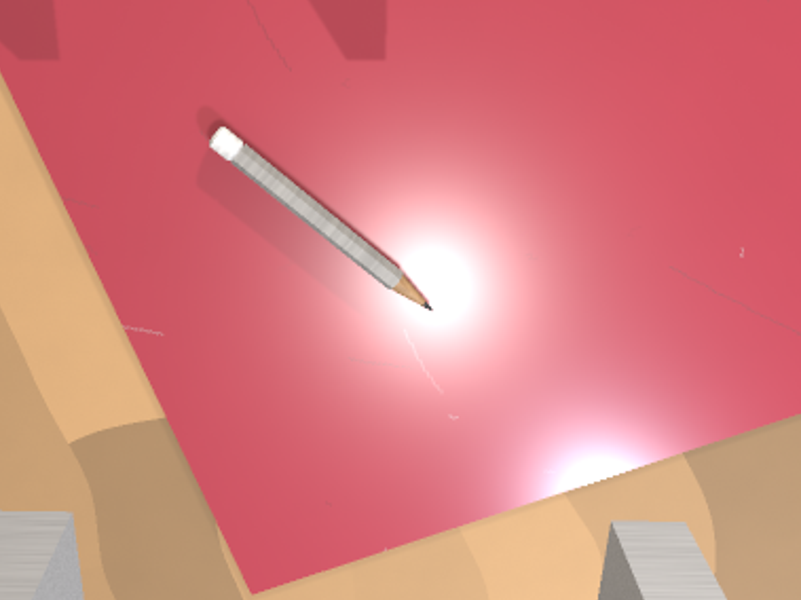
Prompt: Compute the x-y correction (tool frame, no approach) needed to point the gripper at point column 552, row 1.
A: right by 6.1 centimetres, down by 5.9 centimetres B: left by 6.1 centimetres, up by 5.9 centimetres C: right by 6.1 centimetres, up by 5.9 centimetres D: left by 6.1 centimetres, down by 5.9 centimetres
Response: C

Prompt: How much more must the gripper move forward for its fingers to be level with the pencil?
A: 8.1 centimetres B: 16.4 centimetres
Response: B

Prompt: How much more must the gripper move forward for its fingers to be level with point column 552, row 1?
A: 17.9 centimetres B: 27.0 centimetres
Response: A

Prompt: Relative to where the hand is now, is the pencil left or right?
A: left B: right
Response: A

